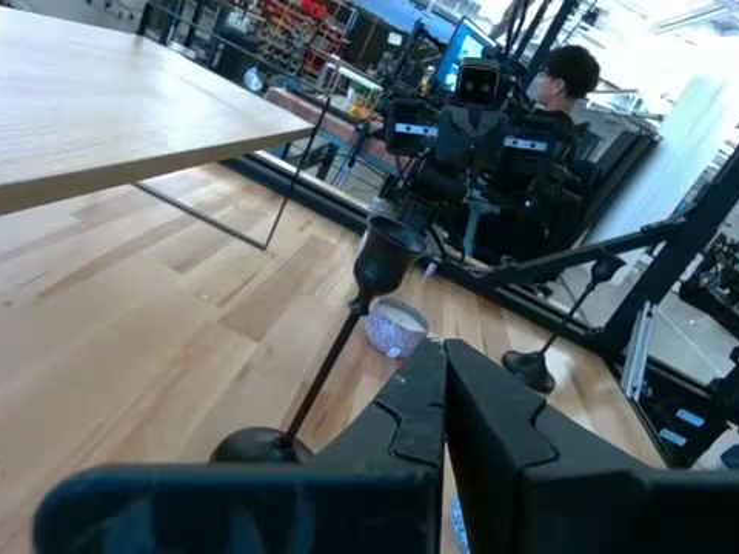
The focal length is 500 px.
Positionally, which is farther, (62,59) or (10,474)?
(62,59)

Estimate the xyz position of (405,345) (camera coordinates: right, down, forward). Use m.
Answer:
(0.034, 0.063, 0.457)

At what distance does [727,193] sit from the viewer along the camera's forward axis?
661 millimetres

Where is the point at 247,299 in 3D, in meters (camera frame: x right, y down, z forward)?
(-0.100, 0.018, 0.414)

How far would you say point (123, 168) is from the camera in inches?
9.69

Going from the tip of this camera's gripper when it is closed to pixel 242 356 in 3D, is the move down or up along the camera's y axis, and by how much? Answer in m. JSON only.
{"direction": "down", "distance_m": 0.035}

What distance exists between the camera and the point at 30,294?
1.024 feet

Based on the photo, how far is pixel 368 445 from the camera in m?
0.062

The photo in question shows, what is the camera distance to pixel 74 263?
35.5 cm

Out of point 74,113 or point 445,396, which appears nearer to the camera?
point 445,396

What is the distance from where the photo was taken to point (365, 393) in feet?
1.244

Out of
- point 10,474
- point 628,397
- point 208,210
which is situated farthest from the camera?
point 628,397

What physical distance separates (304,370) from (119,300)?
0.440 feet

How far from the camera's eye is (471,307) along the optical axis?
681 mm

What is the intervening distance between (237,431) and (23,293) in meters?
0.160

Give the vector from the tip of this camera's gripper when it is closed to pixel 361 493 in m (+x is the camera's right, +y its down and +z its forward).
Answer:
(-0.016, -0.005, -0.074)

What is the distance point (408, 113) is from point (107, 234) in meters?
0.331

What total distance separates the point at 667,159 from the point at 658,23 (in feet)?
3.200

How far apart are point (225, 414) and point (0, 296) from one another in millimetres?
149

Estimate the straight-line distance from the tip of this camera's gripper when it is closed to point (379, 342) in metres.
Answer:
0.344

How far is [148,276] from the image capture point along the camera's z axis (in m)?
0.382

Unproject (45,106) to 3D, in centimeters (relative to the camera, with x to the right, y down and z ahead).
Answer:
(-16.4, -8.6, 25.9)

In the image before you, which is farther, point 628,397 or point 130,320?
point 628,397

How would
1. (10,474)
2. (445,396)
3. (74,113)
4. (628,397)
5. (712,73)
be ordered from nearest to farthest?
(445,396), (10,474), (74,113), (628,397), (712,73)

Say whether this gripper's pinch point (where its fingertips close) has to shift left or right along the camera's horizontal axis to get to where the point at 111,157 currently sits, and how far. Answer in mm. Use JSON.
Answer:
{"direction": "left", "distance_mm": 137}

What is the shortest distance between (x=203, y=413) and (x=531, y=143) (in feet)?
1.438

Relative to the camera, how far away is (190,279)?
1.318ft
